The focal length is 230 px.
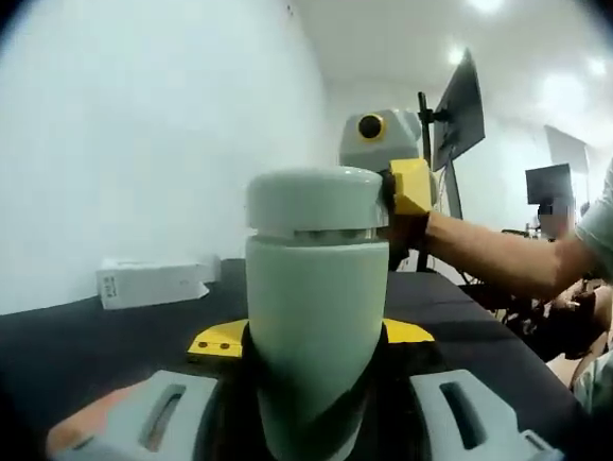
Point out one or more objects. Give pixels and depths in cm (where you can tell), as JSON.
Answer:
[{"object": "cup", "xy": [316, 319], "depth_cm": 7.0}, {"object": "small white box", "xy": [150, 284], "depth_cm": 28.3}, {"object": "black table", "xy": [91, 340]}]

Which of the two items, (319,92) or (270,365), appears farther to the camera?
(319,92)

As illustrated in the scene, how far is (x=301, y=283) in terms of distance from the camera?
6.9cm

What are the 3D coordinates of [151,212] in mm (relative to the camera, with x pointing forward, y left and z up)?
(412, 347, 36)

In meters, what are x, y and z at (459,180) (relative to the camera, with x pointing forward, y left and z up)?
(2.029, -1.712, 0.548)

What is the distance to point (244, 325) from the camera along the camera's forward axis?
10.2cm

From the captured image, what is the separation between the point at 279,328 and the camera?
7.4 centimetres

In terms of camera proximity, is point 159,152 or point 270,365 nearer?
point 270,365

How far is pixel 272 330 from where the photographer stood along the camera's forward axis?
0.07 meters

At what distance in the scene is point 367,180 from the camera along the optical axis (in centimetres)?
7.2

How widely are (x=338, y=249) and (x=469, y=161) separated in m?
2.77

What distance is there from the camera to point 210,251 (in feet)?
2.08

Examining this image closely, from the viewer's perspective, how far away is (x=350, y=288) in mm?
71

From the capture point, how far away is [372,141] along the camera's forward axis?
0.18m

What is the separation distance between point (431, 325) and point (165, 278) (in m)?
0.42

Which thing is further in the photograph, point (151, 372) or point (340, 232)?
point (151, 372)

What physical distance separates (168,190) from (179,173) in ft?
0.20

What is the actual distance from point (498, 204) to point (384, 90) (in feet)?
6.30
